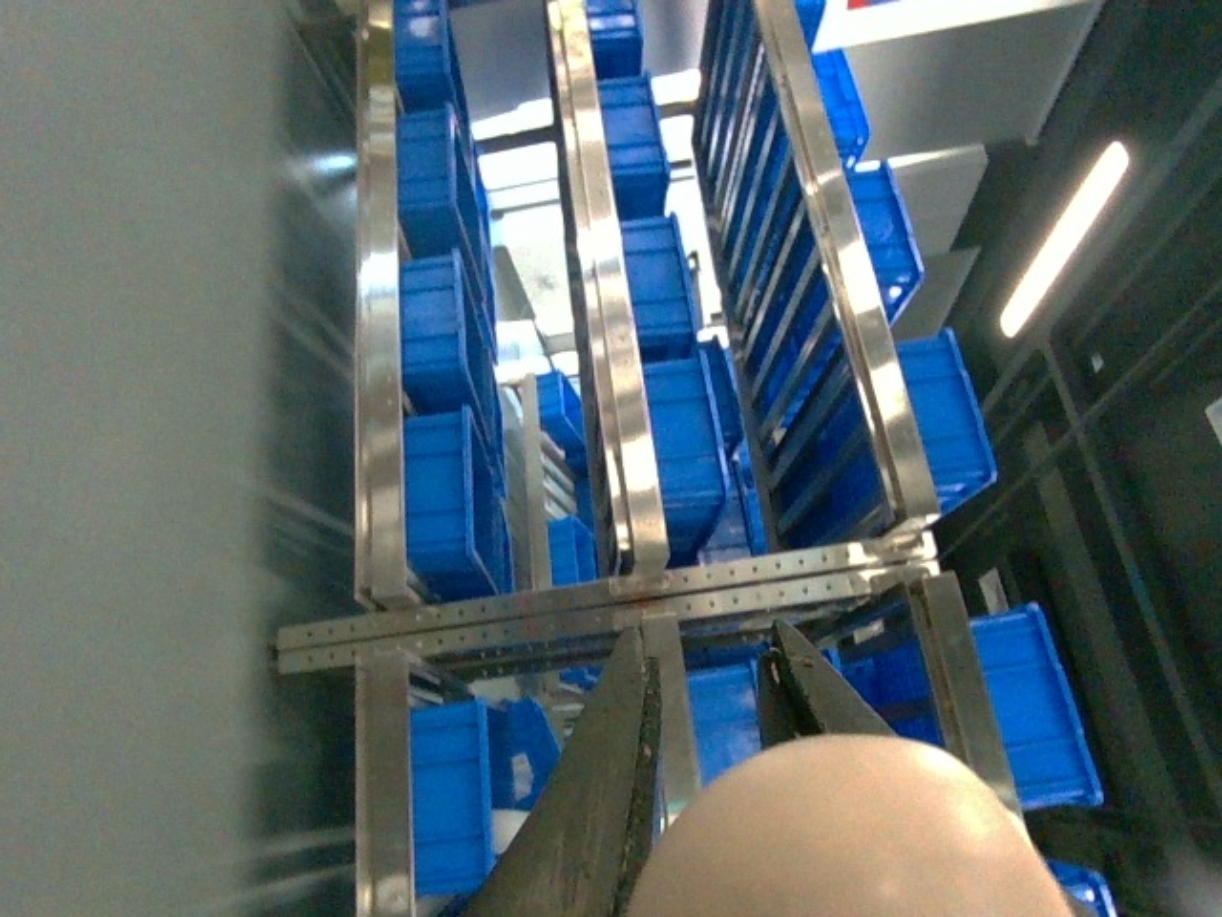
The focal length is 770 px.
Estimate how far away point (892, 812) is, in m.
0.06
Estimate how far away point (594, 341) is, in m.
1.68
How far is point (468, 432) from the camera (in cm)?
172.4
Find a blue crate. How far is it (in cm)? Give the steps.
Pixel: (655, 262)
Edge pixels: (630, 294), (690, 283)
Span in the image = √((690 − 630)² + (294 − 283)²) = 61 px
True span ≈ 14.3 cm
Distance from the camera = focal length × true span ÷ span in the image = 770 × 14.3 ÷ 61 = 180.5 cm
